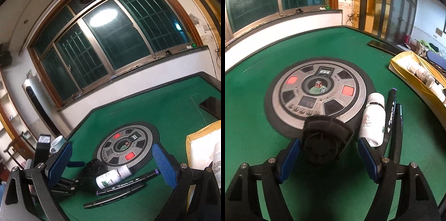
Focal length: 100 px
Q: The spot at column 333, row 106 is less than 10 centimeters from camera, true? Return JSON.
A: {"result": false}
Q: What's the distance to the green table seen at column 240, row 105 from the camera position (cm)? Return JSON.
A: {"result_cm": 17.2}
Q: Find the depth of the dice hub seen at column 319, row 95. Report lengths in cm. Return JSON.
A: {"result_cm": 18.7}
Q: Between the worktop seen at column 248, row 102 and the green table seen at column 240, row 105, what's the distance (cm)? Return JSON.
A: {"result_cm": 3.0}
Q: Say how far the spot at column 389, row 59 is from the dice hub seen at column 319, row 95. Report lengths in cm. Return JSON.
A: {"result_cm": 27.5}
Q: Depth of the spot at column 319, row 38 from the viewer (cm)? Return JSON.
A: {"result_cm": 37.1}
